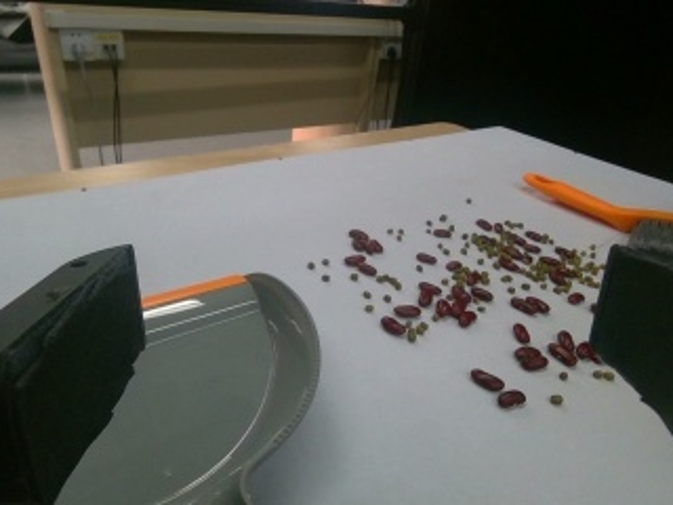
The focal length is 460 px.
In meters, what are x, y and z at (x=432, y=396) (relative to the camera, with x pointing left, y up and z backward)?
(-0.046, -0.070, -0.225)

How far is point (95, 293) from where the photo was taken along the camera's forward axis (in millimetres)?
71

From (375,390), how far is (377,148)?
394 millimetres

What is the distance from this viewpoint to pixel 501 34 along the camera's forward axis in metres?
1.225

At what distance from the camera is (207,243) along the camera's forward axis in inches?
12.88

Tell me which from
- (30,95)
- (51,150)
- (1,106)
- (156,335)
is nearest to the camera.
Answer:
(156,335)

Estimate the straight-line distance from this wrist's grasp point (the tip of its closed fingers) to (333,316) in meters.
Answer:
0.161

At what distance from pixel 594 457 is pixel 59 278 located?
224mm

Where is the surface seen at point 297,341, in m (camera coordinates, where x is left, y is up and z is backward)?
(0.019, -0.043, -0.219)

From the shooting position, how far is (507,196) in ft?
1.530

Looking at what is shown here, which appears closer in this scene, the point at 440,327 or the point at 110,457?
the point at 110,457

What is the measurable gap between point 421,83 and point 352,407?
145.9 cm

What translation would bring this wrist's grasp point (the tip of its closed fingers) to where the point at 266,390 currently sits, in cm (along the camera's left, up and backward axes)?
(3.9, -5.9, -10.1)

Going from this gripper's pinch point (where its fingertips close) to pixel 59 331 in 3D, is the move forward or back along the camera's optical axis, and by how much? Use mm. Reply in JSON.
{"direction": "back", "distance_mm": 51}

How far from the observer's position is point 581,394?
0.238 meters

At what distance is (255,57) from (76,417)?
1669mm

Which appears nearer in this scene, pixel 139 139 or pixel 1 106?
pixel 139 139

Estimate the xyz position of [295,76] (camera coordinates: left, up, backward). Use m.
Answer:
(0.153, 0.649, -1.671)

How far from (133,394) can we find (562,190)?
16.72 inches

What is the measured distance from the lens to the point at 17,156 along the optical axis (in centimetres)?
218.5

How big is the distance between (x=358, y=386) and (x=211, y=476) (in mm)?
82

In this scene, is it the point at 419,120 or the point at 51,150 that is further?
the point at 51,150

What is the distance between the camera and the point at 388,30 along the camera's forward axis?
1.646m

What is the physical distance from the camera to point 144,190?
39.2cm

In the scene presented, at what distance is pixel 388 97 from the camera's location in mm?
1904

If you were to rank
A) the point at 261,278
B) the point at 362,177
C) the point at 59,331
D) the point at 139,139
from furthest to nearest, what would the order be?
the point at 139,139, the point at 362,177, the point at 261,278, the point at 59,331

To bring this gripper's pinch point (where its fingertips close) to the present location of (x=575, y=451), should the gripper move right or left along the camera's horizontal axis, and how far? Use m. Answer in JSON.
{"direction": "right", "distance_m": 0.100}
